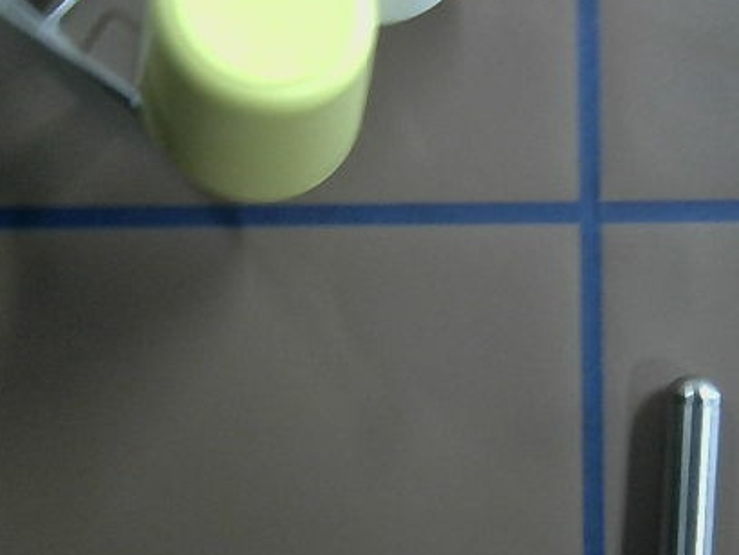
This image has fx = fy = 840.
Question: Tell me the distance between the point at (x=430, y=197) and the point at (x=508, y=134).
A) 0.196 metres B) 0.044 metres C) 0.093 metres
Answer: B

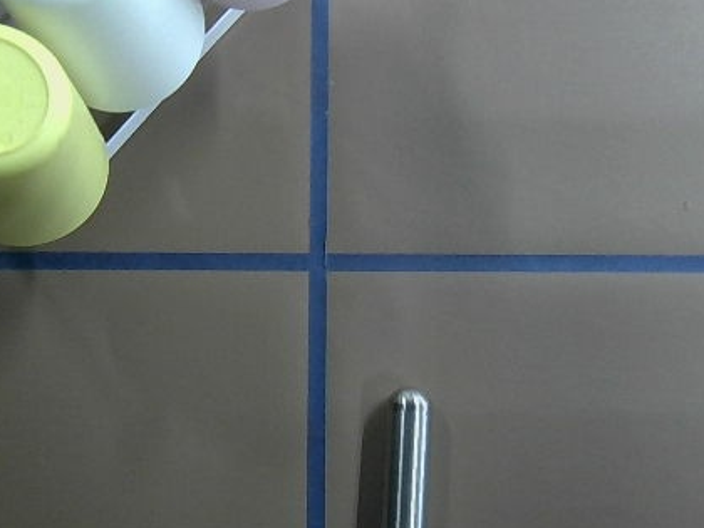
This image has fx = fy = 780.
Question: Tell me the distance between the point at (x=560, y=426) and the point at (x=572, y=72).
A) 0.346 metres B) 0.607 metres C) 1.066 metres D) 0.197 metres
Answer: D

